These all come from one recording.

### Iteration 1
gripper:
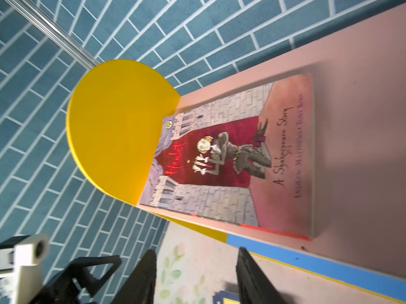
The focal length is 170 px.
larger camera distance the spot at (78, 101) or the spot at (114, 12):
spot at (114, 12)

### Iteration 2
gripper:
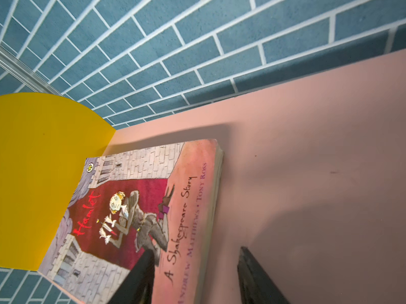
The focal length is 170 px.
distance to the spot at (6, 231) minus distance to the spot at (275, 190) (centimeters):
5
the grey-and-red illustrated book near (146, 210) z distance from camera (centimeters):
14
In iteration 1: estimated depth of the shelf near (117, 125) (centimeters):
23
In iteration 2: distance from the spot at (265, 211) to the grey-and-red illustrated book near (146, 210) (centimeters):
9

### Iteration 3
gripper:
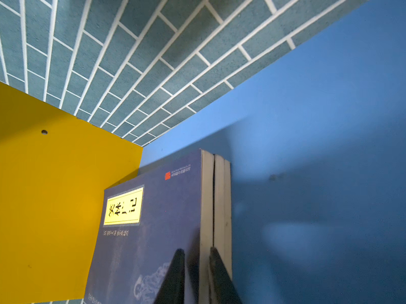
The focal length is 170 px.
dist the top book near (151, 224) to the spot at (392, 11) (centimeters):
20
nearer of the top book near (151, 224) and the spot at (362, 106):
spot at (362, 106)
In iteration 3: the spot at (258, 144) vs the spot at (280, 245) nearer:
spot at (280, 245)
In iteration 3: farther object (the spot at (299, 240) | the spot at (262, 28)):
spot at (262, 28)
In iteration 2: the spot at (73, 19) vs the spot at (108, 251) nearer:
spot at (108, 251)
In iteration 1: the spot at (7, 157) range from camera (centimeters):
42
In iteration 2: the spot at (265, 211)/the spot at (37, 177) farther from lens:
spot at (37, 177)
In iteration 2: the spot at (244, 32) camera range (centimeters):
28
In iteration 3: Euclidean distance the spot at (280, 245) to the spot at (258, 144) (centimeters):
6
